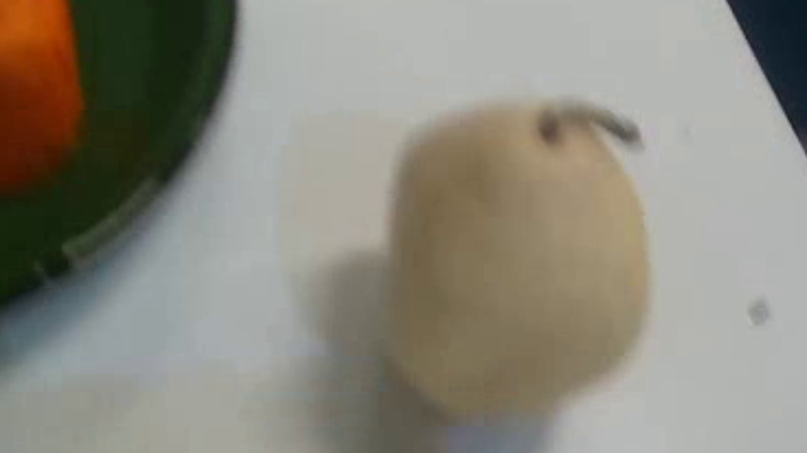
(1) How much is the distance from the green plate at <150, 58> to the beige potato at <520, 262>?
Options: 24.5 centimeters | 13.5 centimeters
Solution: 13.5 centimeters
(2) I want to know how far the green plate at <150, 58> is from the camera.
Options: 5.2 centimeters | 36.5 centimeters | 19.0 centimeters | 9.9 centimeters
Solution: 36.5 centimeters
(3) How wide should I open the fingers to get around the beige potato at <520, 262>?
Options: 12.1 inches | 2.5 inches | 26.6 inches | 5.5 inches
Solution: 2.5 inches
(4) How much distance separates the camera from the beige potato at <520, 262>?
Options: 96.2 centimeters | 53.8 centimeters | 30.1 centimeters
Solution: 30.1 centimeters
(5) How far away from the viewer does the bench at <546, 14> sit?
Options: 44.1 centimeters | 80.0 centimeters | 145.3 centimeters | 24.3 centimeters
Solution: 44.1 centimeters
